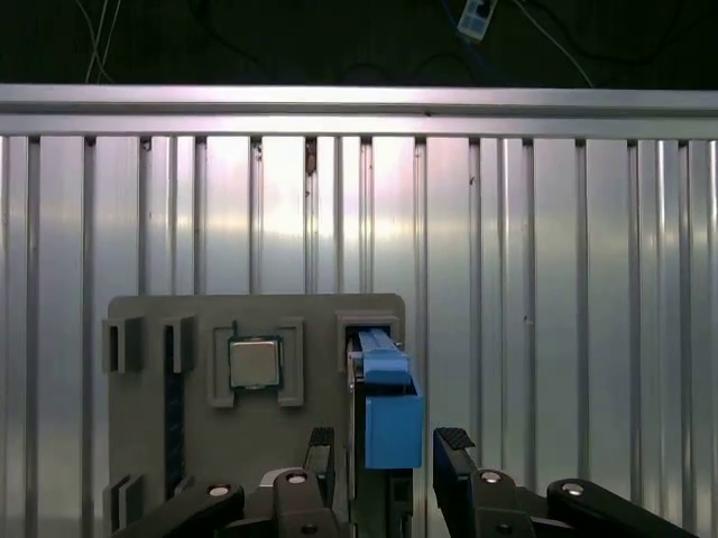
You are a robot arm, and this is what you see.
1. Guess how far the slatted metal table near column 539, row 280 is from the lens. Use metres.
0.32 metres.
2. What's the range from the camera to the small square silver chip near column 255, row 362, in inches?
12 inches.
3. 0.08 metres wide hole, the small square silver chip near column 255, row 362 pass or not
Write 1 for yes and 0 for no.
1
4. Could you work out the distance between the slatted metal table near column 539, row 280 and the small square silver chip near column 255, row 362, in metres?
0.21 metres.
